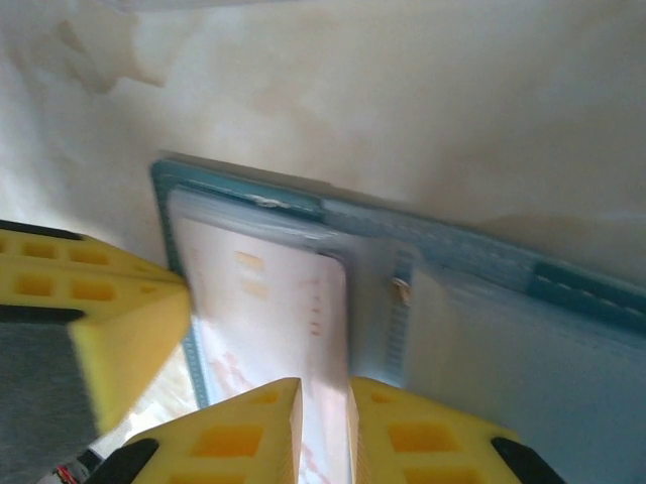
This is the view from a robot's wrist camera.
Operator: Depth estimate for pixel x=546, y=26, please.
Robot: ~5.5 cm.
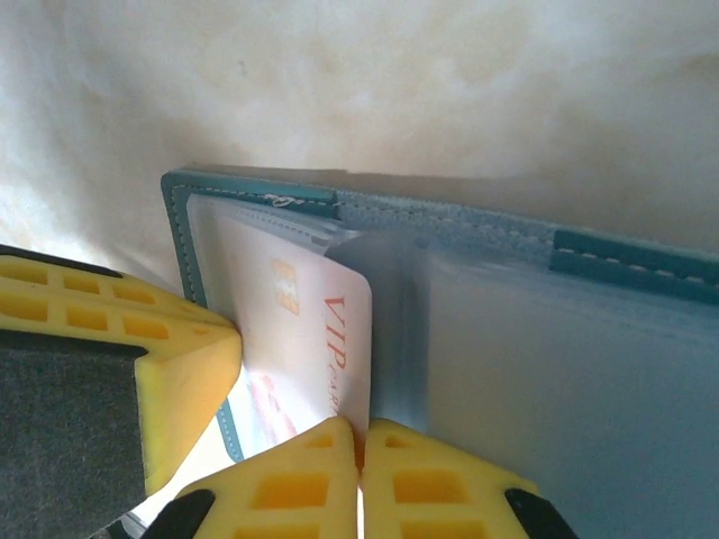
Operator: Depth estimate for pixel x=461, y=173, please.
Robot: ~7.6 cm.
